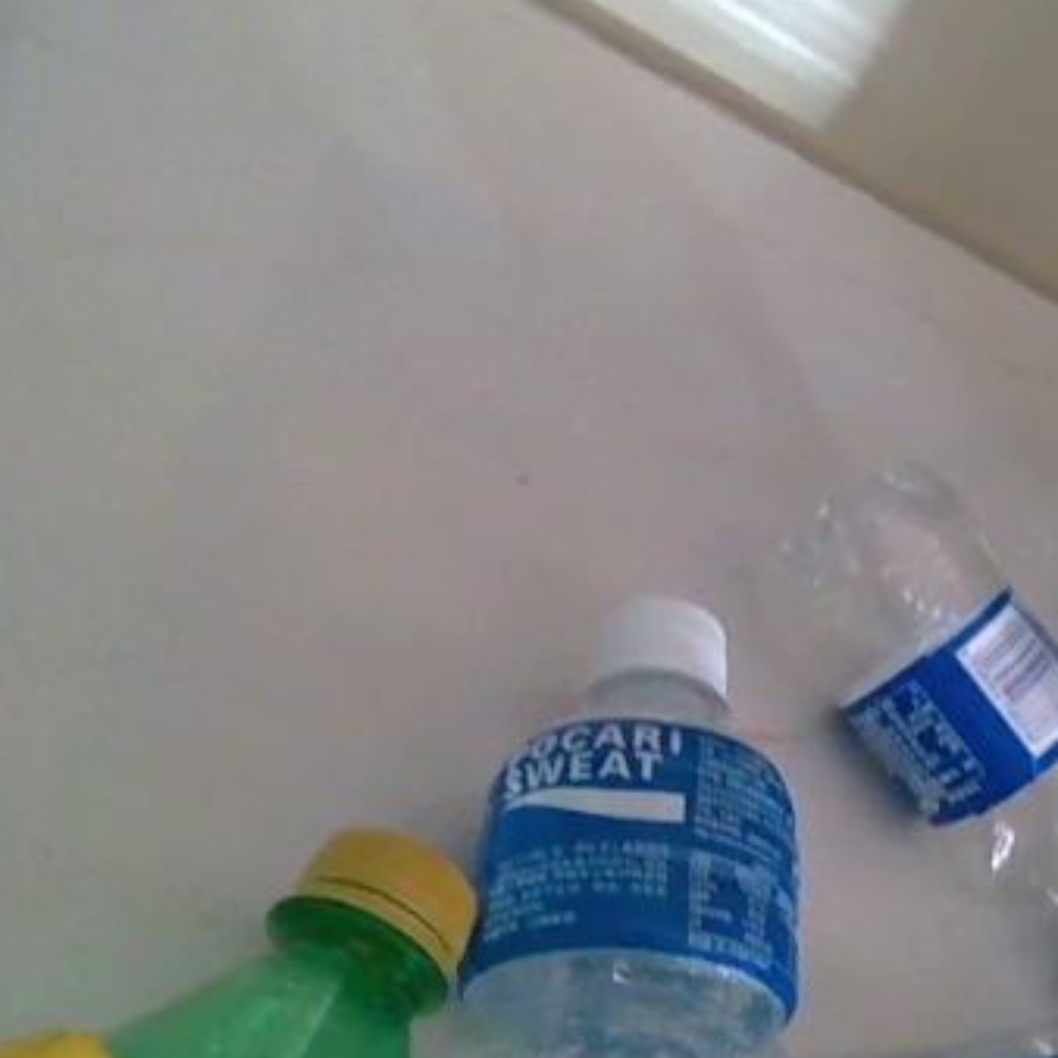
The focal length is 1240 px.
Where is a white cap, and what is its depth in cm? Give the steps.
Position in the image: (655, 633)
Edge pixels: (603, 635), (724, 652)
Size in the image = √((724 - 603)² + (652 - 635)²) = 122 px
Actual size ≈ 2.6 cm
Depth = focal length · actual size / size in the image = 1240 · 2.6 / 122 = 26.4 cm
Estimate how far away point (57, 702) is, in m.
0.229
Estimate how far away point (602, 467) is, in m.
0.345
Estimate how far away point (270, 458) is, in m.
0.284
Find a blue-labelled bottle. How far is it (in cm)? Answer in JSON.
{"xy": [946, 674], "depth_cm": 30.7}
